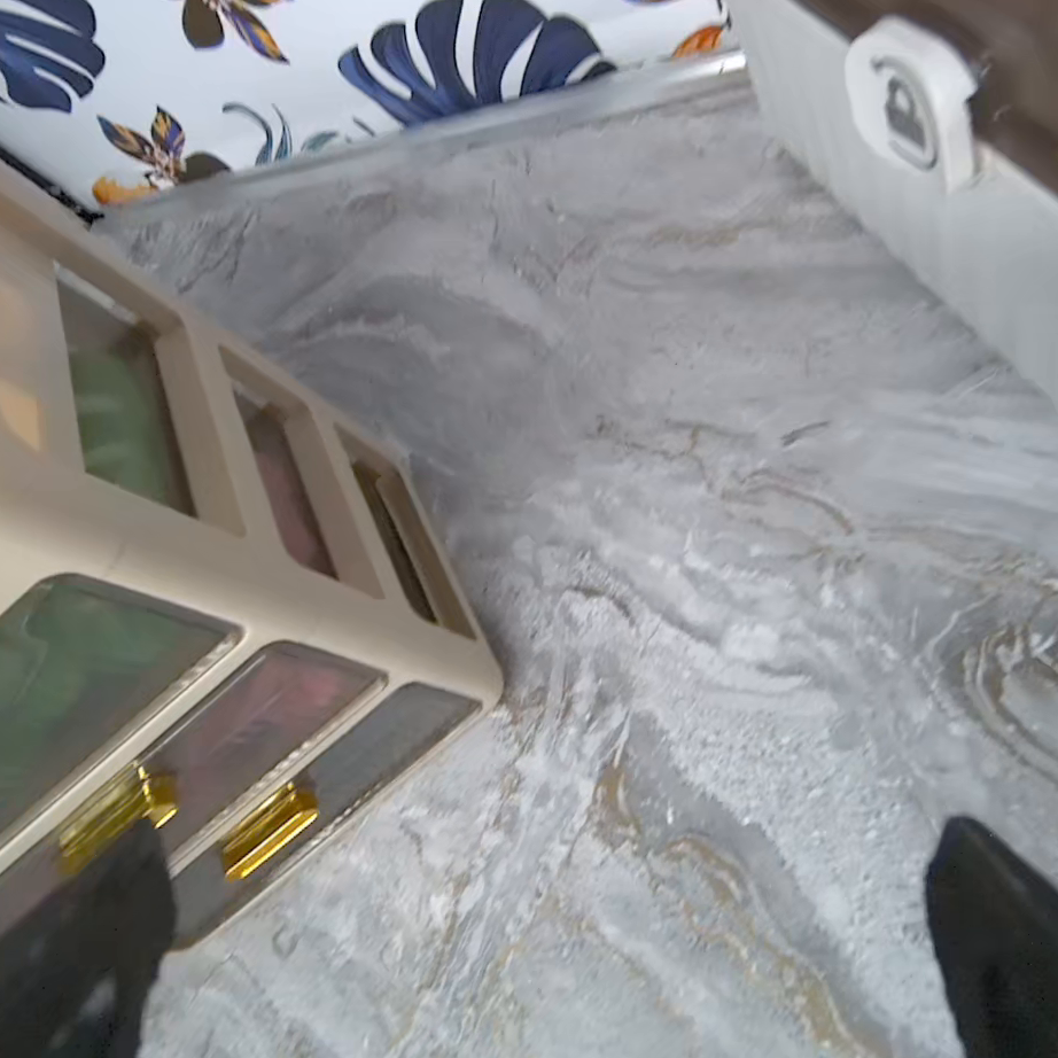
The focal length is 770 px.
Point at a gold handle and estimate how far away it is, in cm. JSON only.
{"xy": [282, 818], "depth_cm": 31.8}
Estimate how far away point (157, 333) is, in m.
0.31
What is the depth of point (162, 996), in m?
0.38
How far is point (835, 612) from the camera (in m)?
0.32
